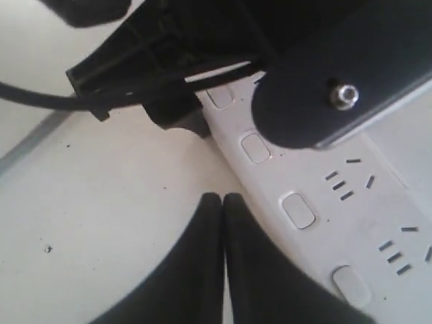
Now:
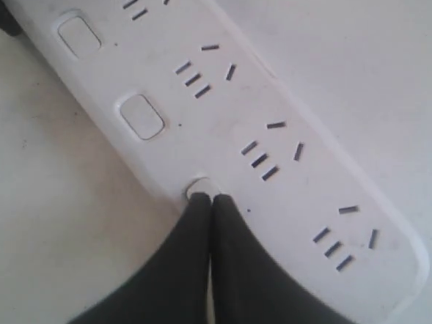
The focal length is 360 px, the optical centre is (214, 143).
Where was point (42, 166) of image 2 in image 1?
hidden
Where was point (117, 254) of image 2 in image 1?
hidden
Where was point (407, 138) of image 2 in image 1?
out of view
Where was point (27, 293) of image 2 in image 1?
hidden
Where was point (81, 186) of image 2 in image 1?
hidden
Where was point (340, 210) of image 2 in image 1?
out of view
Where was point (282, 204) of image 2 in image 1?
[407, 284]
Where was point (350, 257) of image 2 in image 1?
out of view
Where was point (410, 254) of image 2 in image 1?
out of view
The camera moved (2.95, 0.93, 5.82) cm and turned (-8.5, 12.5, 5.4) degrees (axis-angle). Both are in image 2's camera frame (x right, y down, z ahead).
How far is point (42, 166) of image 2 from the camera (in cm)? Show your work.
In image 1: hidden, so can't triangulate
Depth ≈ 16.5 cm
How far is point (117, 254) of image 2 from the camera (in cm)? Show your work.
In image 1: hidden, so can't triangulate
Depth ≈ 15.7 cm
